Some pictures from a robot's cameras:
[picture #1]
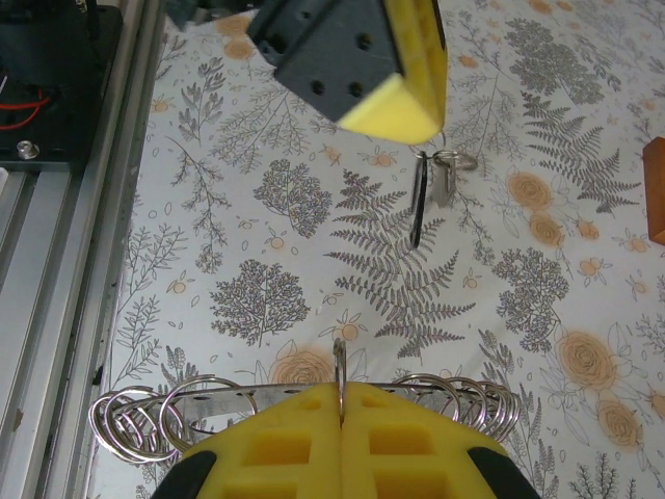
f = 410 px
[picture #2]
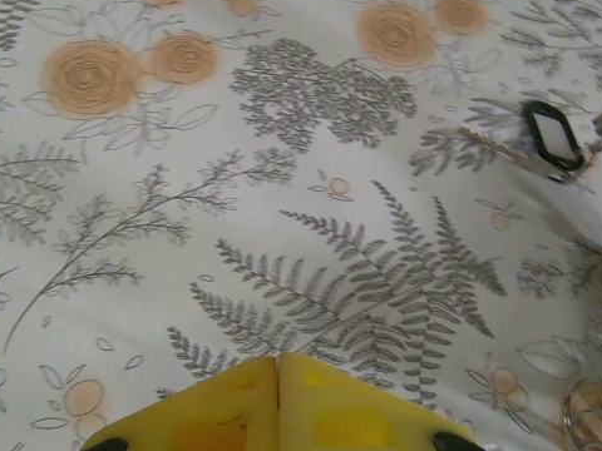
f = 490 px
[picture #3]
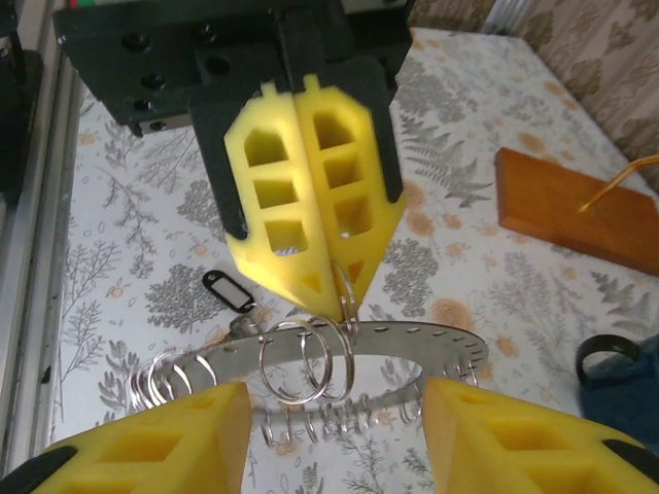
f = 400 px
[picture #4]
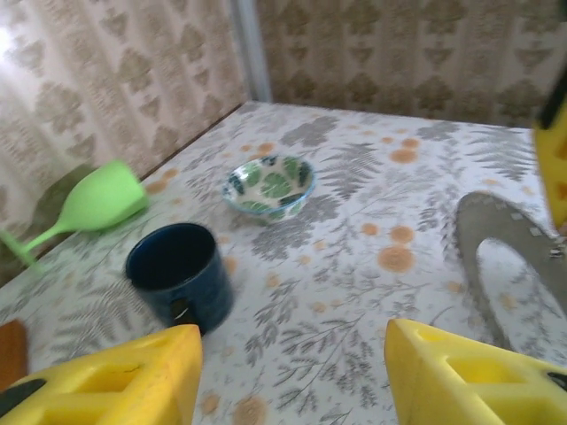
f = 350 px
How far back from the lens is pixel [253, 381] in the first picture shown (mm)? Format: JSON {"estimate_mm": 240}
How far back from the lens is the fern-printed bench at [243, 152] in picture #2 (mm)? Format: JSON {"estimate_mm": 206}
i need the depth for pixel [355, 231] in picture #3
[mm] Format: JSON {"estimate_mm": 119}
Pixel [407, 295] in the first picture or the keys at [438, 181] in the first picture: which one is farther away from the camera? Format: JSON {"estimate": "keys at [438, 181] in the first picture"}
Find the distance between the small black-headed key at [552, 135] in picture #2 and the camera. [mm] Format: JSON {"estimate_mm": 241}
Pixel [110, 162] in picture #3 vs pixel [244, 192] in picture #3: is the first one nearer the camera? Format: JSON {"estimate": false}
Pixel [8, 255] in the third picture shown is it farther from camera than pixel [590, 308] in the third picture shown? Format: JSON {"estimate": false}
